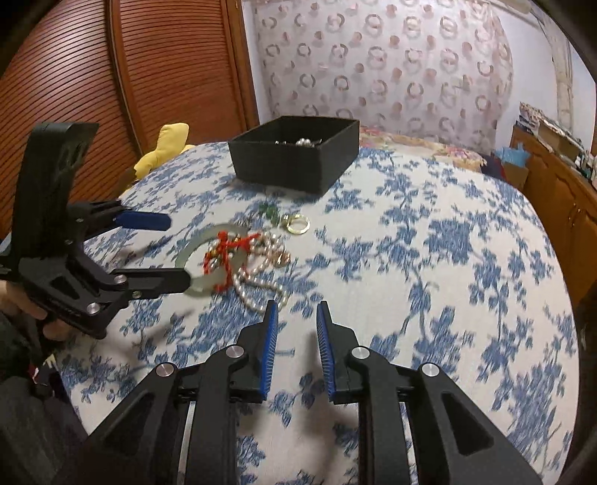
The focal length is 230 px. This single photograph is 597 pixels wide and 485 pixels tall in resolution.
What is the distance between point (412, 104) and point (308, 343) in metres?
2.10

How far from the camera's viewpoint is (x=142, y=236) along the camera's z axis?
0.23 meters

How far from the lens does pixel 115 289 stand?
9.5 centimetres

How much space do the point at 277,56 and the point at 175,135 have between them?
1771 millimetres

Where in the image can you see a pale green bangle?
[194,257]

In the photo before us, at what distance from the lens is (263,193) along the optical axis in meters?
0.26

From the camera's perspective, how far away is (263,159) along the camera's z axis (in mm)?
245

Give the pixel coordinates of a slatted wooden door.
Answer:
(131, 75)

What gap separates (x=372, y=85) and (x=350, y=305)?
2.07 metres

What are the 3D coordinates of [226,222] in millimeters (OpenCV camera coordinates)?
(-72, -30, 227)

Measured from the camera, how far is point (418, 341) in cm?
12.1

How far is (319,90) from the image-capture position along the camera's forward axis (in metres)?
1.72

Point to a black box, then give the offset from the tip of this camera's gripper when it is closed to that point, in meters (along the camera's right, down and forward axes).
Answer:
[295,153], offset (-0.003, -0.135, 0.088)

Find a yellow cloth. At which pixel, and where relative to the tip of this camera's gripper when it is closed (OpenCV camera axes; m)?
(168, 146), offset (-0.409, -0.370, 0.460)

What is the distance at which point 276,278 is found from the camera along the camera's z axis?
0.559 feet

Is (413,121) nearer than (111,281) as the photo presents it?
No

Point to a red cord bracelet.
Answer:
(228, 244)

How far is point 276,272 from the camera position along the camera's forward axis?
0.572ft

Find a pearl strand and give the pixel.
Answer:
(259, 283)

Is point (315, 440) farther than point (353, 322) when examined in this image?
No

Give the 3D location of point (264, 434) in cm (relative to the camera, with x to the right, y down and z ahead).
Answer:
(-1.8, 9.9, 9.4)

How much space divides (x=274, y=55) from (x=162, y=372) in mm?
2434

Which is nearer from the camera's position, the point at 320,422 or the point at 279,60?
the point at 320,422
